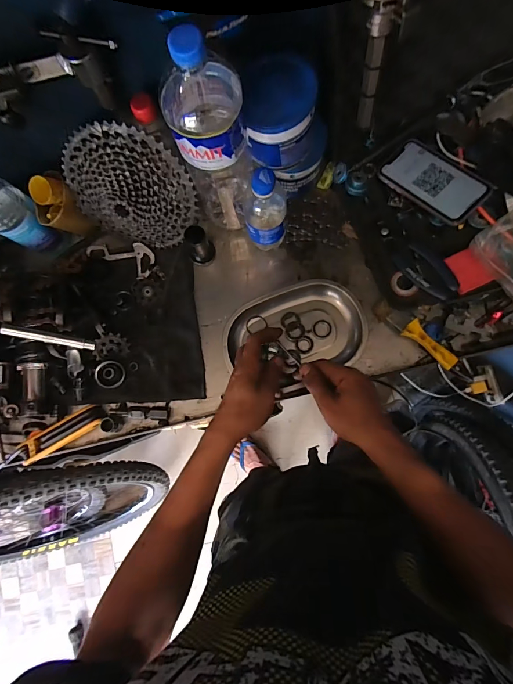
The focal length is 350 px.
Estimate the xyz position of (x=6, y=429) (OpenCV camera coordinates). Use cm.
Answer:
(-40.8, 14.4, 56.9)

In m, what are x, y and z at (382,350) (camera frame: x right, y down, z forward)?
(0.199, 0.013, 0.550)

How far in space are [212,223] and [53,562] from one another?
1469 mm

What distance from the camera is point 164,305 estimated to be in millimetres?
588

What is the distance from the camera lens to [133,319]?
1.916ft

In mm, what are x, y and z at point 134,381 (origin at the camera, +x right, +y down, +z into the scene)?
(-197, 65, 565)

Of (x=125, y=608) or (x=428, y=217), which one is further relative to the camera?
(x=428, y=217)

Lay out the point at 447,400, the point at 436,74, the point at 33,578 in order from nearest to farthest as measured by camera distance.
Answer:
the point at 436,74 < the point at 447,400 < the point at 33,578

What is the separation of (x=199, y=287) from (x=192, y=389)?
173mm

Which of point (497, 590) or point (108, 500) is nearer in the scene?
point (497, 590)

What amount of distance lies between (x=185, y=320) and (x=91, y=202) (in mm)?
229

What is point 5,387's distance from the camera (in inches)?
21.27

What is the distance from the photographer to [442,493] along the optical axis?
14.02 inches

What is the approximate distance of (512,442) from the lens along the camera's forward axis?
82.4 centimetres

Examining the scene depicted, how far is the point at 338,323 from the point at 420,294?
0.415 feet

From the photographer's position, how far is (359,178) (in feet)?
1.734

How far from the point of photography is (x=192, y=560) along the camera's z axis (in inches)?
15.40

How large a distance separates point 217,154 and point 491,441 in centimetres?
89.8

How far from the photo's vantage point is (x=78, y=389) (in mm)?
557

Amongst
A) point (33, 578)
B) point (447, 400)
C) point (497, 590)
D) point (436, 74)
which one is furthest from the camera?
point (33, 578)

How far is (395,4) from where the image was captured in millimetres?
341

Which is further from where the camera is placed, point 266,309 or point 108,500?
point 108,500

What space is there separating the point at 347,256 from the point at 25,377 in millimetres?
550
